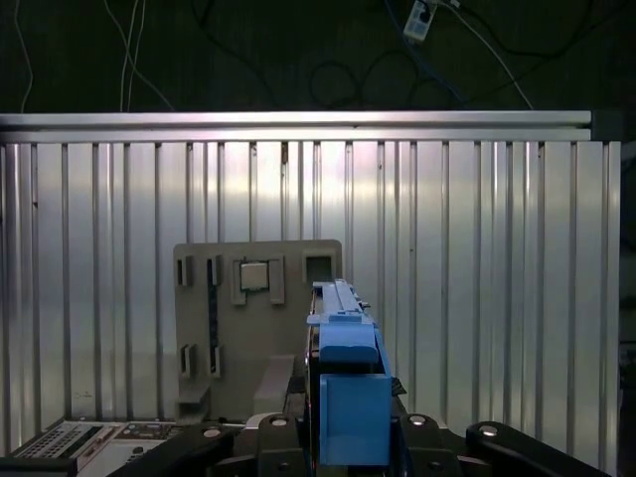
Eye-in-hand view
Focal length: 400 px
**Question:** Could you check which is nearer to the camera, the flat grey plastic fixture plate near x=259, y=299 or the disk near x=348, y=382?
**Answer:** The disk is nearer the lens.

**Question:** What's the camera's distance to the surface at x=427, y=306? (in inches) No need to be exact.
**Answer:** The depth is 19 in.

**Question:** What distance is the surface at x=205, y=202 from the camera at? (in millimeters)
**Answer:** Its depth is about 496 mm.

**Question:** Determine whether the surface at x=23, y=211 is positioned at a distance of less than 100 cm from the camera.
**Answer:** yes

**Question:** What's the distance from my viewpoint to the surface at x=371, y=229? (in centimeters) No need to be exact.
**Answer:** Its depth is about 49 cm.

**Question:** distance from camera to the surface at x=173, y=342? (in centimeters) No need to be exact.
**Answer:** 50 cm from the camera.

